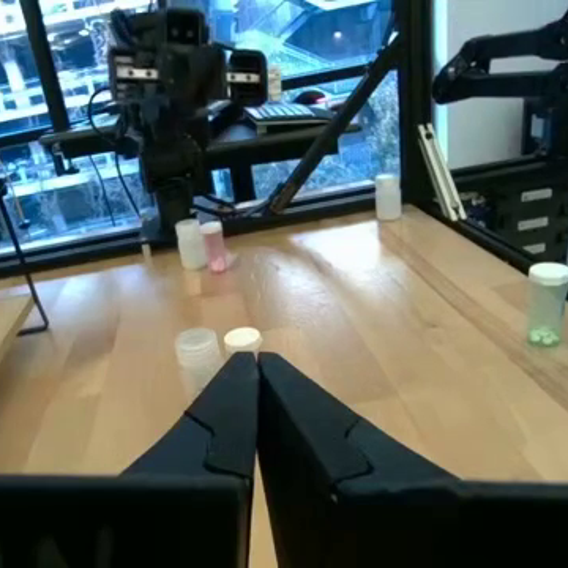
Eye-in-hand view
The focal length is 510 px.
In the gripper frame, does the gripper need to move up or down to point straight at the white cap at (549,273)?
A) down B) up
A
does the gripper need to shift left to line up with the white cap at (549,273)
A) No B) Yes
A
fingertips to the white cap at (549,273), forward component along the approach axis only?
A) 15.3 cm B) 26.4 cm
B
